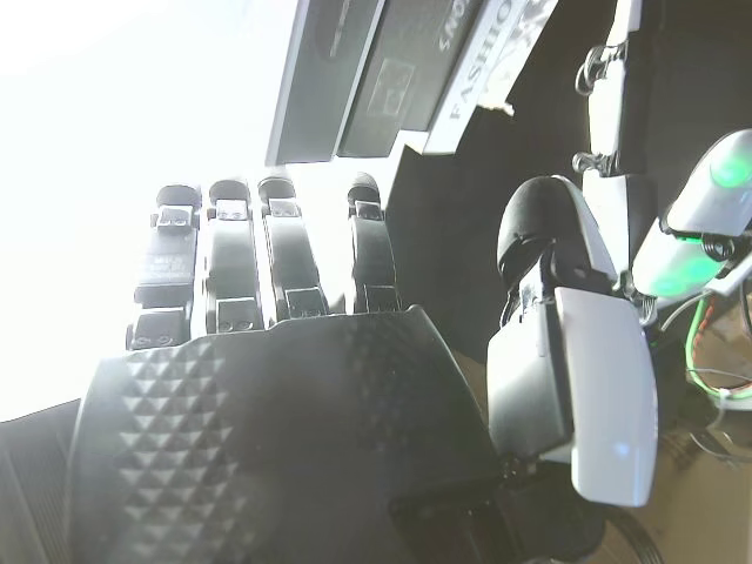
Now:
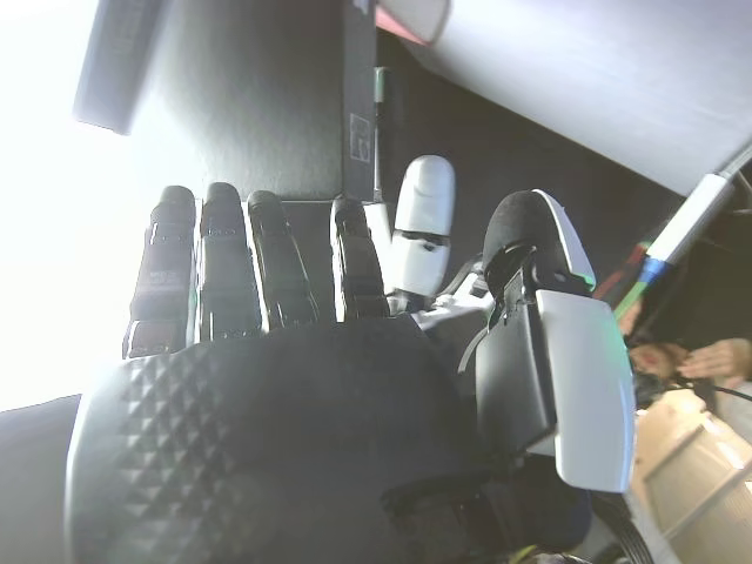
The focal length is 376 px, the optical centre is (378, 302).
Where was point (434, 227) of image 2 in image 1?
[727, 228]
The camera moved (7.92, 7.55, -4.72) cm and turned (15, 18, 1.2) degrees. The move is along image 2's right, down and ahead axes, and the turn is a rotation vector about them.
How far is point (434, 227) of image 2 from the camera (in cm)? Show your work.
Same point in image 1: (727, 228)
Lens distortion: too large to triangulate
Depth by eye ~ 30.2 cm
